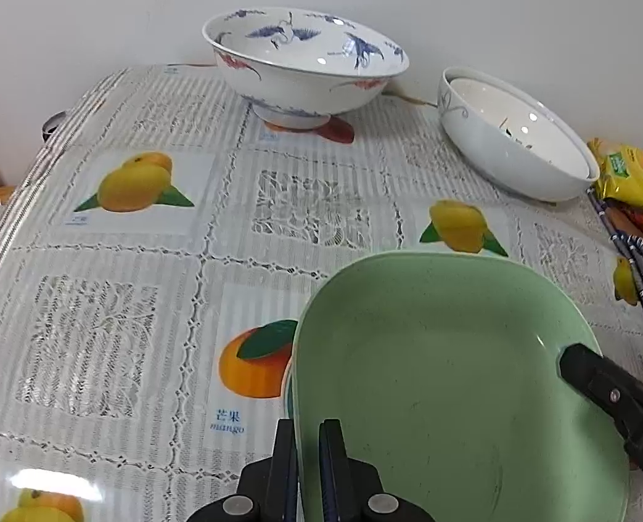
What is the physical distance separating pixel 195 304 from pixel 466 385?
0.479 feet

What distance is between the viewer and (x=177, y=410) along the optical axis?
0.164 metres

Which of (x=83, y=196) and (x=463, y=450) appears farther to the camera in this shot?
(x=83, y=196)

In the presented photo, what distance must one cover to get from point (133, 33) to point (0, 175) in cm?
33.8

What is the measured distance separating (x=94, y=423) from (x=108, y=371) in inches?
1.12

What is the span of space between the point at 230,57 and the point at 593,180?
1.091 feet

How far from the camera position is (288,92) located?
0.264 meters

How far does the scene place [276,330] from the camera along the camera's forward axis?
20.3 centimetres

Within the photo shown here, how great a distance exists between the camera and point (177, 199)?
24.7 centimetres

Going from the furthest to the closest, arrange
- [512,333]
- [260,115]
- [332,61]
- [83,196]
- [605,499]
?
[332,61] → [260,115] → [83,196] → [512,333] → [605,499]

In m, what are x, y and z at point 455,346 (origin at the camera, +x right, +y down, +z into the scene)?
(0.060, 0.036, 0.158)

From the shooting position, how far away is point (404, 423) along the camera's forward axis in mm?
135

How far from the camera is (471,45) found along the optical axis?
378 millimetres

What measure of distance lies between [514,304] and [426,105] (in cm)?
34.2

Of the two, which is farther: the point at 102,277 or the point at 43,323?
the point at 102,277

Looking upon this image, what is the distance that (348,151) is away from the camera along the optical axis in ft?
1.053

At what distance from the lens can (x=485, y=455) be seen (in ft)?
0.439

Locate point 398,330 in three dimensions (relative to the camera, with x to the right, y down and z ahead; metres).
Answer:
(0.033, 0.028, 0.156)

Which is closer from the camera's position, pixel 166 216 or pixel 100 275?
pixel 100 275

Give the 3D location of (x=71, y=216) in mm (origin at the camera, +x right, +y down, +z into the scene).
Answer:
(-172, -39, 223)

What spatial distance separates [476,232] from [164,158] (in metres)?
0.249

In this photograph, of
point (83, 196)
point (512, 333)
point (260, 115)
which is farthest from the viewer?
point (260, 115)

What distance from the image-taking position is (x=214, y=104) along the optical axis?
0.333 metres
